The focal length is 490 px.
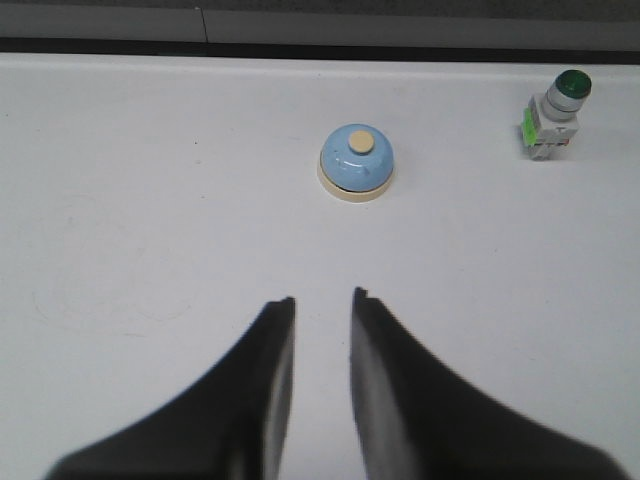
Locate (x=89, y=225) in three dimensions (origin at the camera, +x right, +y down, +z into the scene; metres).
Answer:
(-0.177, 0.006, 0.377)

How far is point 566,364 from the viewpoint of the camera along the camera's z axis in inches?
13.74

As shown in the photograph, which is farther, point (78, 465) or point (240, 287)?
point (240, 287)

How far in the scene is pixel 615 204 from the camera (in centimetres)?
41.3

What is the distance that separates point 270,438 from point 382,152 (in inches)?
12.60

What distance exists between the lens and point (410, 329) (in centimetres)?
35.5

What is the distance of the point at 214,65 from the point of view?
18.00 inches

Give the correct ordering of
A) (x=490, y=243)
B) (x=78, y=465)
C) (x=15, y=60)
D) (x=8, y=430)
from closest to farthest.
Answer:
(x=78, y=465) < (x=8, y=430) < (x=490, y=243) < (x=15, y=60)

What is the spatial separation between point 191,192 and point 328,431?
20.7 cm

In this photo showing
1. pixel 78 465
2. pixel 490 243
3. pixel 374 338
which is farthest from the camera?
pixel 490 243

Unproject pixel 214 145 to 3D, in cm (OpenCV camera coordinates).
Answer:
(-9.0, -6.1, 41.7)

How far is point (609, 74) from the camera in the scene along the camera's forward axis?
0.479 m

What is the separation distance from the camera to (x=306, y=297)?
36.2 cm

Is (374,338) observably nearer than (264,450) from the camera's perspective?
No

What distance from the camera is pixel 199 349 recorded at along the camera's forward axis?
1.116 feet

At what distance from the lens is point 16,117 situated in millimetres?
417

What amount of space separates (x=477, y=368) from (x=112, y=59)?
0.405 meters

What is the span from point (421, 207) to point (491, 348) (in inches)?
4.73

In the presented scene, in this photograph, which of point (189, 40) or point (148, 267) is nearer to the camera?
point (148, 267)

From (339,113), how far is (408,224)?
122 mm

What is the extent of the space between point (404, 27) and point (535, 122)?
0.473 ft

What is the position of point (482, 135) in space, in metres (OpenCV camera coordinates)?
(0.144, -0.073, 0.439)

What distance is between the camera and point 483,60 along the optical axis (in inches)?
18.81
